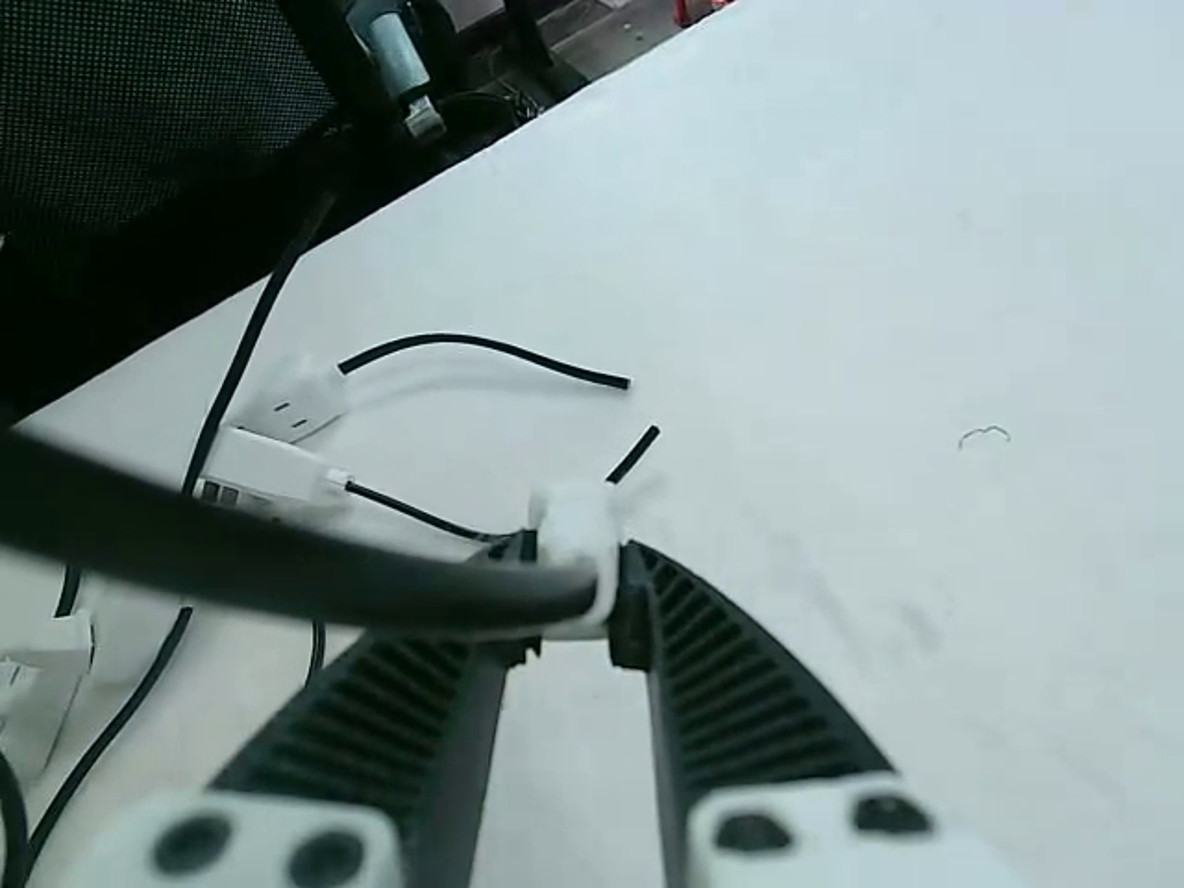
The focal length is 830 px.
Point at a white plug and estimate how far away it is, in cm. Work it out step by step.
Pixel: (298, 398)
Edge pixels: (268, 369), (309, 433)
Apparent size = √((309 − 268)² + (433 − 369)²) = 76 px
True size ≈ 3.0 cm
Distance from the camera = focal length × true size ÷ apparent size = 830 × 3.0 ÷ 76 = 32.8 cm
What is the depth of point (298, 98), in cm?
61.8
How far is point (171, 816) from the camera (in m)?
0.07
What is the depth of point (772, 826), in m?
0.08
